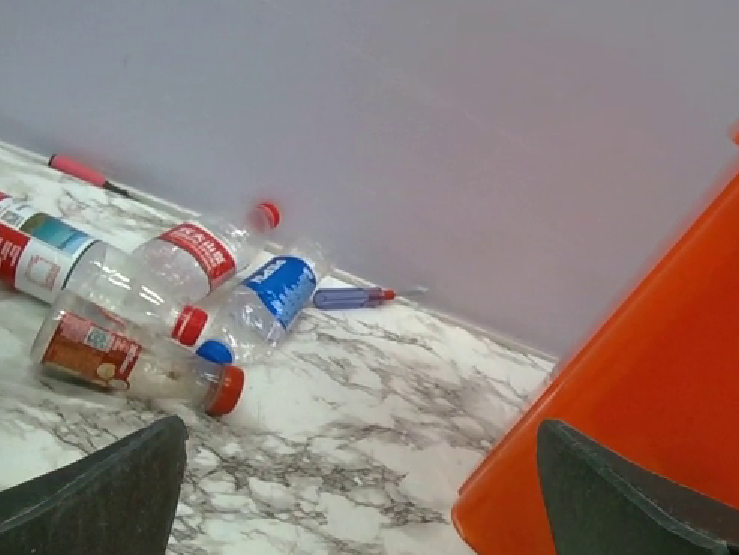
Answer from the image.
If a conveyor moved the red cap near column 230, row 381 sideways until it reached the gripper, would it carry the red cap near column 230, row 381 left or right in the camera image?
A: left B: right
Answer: B
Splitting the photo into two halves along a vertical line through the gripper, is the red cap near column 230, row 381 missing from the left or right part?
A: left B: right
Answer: B
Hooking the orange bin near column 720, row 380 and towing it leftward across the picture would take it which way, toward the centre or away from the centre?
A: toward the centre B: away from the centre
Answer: A
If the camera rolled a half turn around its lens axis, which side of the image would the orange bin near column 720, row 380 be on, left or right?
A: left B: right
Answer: A
